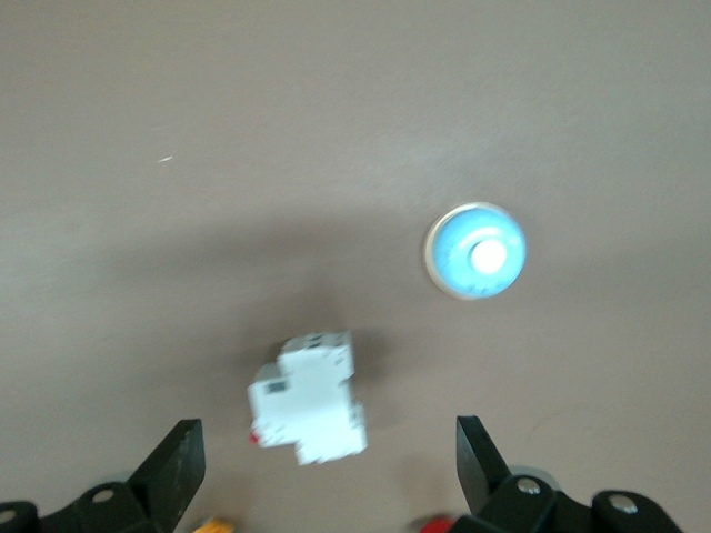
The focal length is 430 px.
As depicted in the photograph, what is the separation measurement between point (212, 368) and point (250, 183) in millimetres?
135

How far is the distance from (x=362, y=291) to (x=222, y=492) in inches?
7.42

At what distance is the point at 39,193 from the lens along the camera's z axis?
292 millimetres

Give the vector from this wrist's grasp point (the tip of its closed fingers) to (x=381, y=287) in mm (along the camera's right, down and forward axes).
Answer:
(27, -46, 140)

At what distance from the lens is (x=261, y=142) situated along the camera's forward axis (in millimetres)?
289

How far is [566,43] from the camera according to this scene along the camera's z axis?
0.919ft

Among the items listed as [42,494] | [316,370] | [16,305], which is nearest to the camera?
[316,370]

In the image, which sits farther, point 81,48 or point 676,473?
point 676,473

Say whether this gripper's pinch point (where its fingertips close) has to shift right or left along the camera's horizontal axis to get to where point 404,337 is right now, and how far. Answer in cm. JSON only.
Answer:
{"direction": "right", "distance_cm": 4.4}

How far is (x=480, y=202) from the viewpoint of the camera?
0.296 meters

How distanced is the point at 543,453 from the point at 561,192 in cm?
19.4

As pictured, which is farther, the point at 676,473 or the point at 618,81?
the point at 676,473

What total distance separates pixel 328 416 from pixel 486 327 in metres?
0.127

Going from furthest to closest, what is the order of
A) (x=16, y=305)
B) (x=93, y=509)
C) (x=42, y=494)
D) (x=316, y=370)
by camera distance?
1. (x=42, y=494)
2. (x=16, y=305)
3. (x=316, y=370)
4. (x=93, y=509)

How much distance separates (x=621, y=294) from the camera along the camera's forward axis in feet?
1.000

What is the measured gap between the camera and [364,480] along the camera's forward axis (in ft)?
1.064

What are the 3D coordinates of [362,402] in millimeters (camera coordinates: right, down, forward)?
(3, 99, 316)

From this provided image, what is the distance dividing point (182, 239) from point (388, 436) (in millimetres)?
206

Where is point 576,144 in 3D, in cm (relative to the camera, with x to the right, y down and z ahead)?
(14.8, -8.4, 29.0)

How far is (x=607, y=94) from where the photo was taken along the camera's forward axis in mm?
285

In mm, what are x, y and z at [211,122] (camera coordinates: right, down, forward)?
(-98, -97, 286)

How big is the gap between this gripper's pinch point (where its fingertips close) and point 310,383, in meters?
0.117

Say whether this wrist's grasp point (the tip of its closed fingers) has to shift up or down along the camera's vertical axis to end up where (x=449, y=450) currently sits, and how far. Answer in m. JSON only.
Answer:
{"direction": "down", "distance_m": 0.077}

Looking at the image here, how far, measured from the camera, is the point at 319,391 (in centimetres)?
27.9

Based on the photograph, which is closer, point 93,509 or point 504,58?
point 93,509

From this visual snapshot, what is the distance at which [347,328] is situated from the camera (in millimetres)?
308

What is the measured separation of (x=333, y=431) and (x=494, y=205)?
0.187 metres
